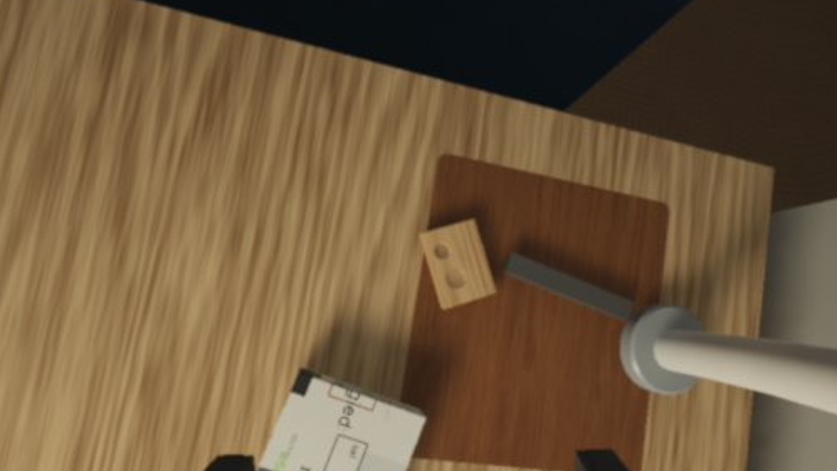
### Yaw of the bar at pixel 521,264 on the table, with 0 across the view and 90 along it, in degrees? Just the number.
21

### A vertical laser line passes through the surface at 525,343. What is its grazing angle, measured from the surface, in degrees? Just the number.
90

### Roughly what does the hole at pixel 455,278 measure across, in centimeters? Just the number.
2

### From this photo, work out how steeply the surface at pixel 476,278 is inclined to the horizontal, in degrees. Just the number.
0

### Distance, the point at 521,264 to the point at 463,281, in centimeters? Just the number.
6

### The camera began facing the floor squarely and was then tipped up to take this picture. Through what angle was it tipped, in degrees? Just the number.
13

